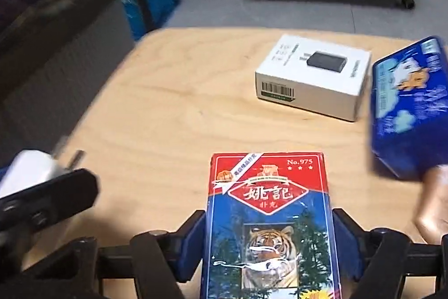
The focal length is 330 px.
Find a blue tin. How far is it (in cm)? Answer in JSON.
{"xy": [417, 105], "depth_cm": 17.7}
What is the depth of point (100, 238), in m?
0.178
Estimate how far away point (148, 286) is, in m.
0.064
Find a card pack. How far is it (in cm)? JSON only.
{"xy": [270, 233], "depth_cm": 12.5}
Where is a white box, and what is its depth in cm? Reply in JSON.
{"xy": [312, 76], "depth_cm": 22.8}
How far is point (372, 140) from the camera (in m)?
0.191
